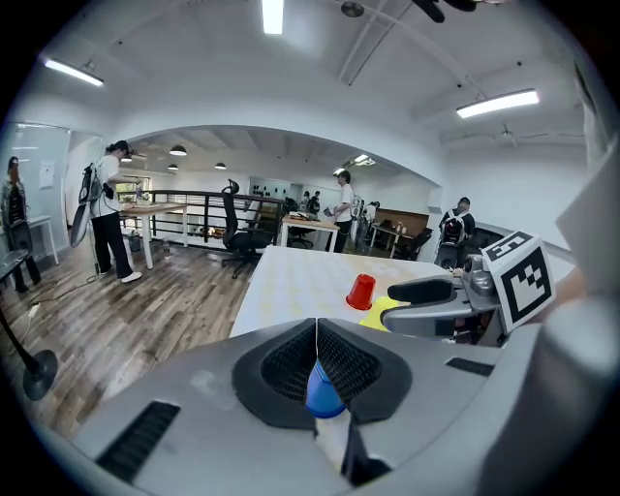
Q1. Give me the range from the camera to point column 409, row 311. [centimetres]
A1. 13.4 centimetres

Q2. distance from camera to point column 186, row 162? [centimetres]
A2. 385.6 centimetres

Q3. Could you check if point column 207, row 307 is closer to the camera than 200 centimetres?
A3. yes

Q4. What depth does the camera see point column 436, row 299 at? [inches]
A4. 6.5 inches

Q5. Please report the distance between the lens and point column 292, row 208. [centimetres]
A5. 291.8 centimetres

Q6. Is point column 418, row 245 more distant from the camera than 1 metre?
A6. yes

